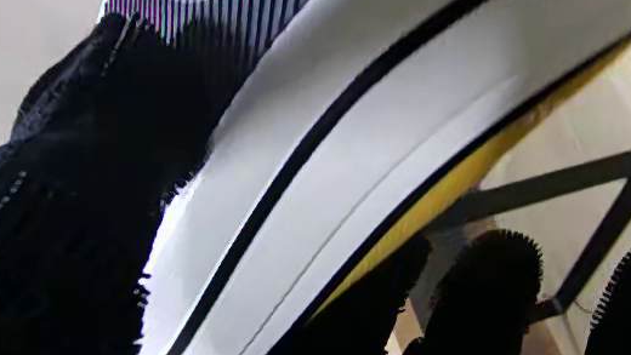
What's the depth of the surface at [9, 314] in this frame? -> 6.1 cm
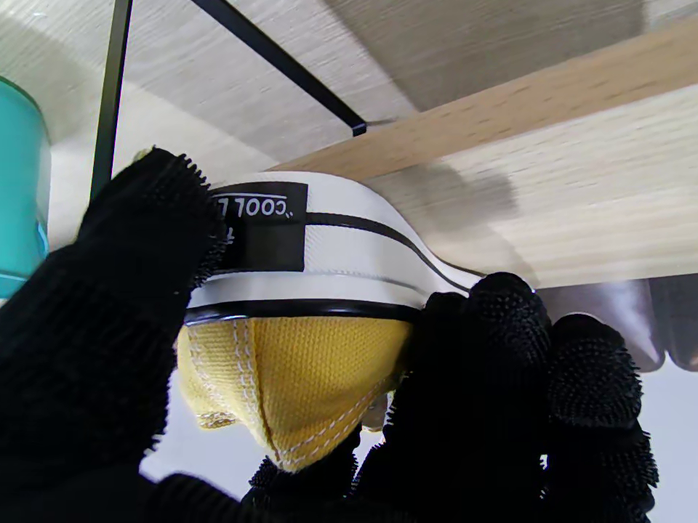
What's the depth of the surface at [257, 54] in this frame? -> 27.7 cm
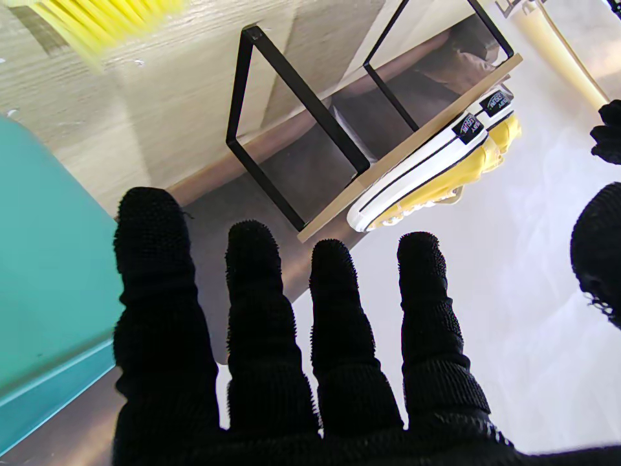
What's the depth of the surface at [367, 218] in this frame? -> 41.8 cm
